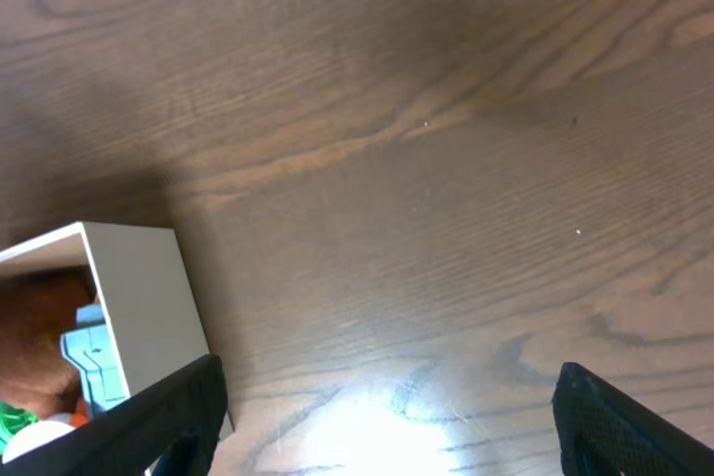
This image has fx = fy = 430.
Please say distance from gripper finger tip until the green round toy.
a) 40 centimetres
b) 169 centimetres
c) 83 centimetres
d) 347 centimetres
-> a
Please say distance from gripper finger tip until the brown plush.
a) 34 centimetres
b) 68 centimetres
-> a
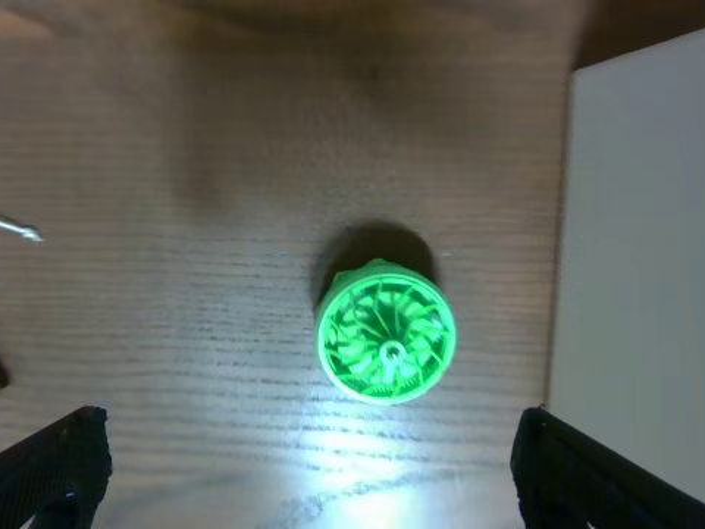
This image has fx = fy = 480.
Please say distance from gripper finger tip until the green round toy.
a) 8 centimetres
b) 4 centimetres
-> a
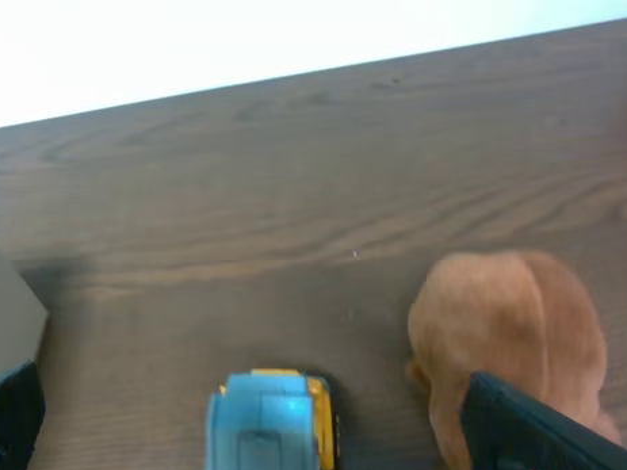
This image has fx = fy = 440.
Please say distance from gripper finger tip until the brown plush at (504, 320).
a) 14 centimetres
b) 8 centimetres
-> a
